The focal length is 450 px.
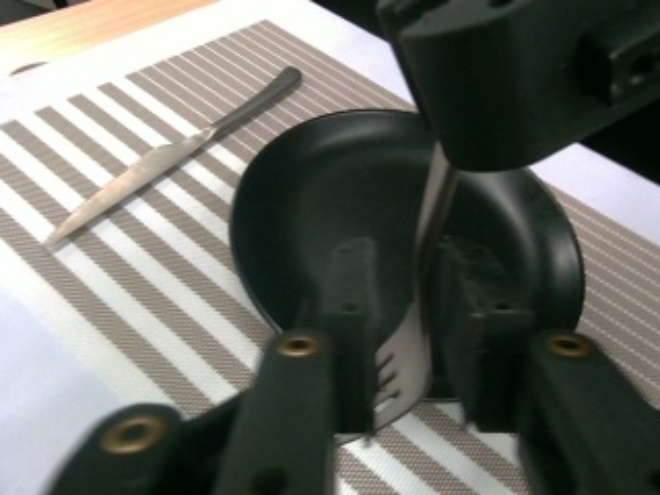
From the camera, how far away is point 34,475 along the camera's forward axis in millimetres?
192

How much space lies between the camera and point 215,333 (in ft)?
0.78

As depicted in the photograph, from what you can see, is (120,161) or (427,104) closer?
(427,104)

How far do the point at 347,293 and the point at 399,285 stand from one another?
0.579 feet

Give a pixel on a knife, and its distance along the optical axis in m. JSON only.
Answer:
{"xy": [170, 155], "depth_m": 0.304}

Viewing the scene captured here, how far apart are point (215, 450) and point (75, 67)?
0.37 metres

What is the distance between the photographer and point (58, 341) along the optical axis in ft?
0.74

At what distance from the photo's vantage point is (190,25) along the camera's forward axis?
406 mm

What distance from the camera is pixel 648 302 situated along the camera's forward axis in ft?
0.92

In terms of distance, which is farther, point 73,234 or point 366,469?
point 73,234

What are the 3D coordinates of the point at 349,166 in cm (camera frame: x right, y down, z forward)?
(1.4, -5.6, 30.8)

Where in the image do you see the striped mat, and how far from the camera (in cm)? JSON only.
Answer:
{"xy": [135, 238], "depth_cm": 26.6}

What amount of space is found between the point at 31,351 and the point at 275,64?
27.9cm

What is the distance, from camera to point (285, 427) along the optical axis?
0.06 meters

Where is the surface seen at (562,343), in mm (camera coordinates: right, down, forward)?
(38, 16, 70)

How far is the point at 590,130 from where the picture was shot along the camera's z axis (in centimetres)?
6.1

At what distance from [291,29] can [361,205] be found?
9.00 inches

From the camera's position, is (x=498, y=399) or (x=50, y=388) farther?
(x=50, y=388)

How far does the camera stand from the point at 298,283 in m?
0.25
